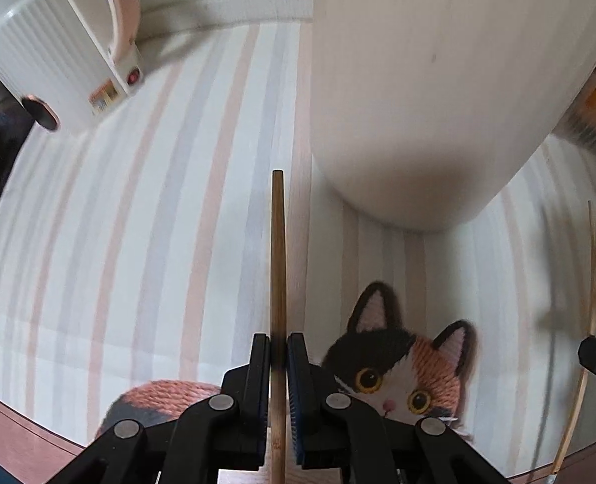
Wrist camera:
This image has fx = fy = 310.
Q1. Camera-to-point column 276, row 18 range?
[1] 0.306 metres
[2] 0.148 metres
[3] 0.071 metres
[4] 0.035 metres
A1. 1

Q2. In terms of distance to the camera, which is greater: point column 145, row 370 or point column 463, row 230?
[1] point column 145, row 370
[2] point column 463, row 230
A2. 2

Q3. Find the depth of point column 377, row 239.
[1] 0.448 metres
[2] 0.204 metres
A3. 2

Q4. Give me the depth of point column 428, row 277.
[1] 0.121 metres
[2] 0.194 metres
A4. 2

